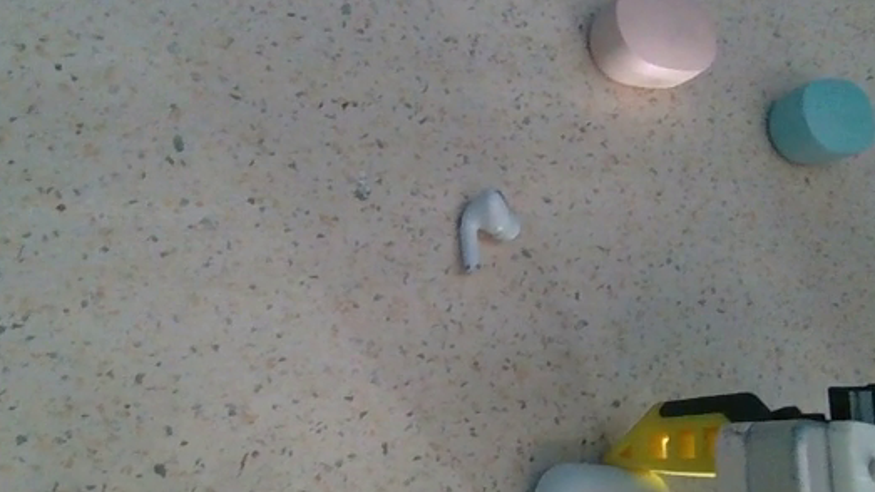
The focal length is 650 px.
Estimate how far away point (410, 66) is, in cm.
25.8
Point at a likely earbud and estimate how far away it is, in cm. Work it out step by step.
Pixel: (486, 213)
Edges: (460, 245), (508, 206)
Size in pixels = sqrt((508 - 460)^2 + (245 - 206)^2) = 62 px
Real size ≈ 2.4 cm
Depth = focal length * real size / size in pixels = 650 * 2.4 / 62 = 25.2 cm
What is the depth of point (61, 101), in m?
0.203
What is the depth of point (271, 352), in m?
0.219
